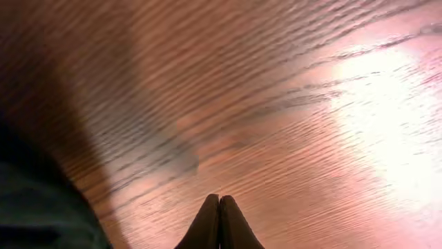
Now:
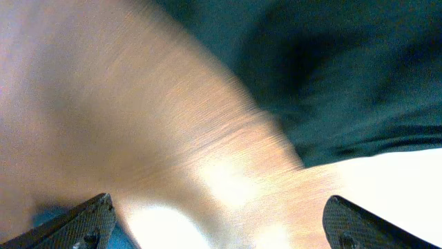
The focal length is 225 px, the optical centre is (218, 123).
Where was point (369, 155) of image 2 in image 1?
out of view
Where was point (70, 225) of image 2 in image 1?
on the gripper
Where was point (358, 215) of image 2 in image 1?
on the gripper
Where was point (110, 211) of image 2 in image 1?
on the gripper
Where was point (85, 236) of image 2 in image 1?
on the gripper
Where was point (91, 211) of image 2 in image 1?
on the gripper
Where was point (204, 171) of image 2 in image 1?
[140, 220]
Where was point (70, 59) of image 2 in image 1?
out of view
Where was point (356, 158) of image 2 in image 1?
out of view
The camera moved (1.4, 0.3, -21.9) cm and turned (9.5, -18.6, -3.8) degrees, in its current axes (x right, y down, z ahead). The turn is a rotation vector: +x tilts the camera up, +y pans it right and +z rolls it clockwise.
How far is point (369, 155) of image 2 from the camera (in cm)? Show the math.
Match in image 1: out of view, so can't triangulate
Depth by eye ~ 26.3 cm
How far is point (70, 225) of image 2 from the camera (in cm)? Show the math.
Match in image 1: it moves with the camera, so can't triangulate
Depth by eye ~ 6.8 cm
